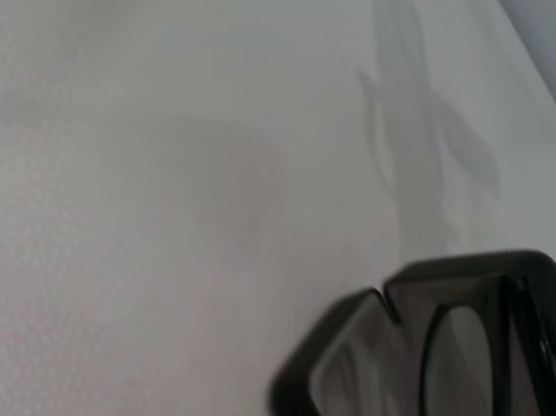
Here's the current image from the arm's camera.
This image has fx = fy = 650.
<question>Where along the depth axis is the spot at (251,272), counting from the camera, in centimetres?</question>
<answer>20.6 cm</answer>
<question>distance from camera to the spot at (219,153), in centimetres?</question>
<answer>21.1 cm</answer>
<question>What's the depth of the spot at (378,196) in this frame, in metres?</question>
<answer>0.293 m</answer>
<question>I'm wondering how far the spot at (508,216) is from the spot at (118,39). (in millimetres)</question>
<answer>325 mm</answer>
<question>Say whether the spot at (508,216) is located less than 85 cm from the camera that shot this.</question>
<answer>yes</answer>
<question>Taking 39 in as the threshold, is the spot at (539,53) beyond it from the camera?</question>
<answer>no</answer>
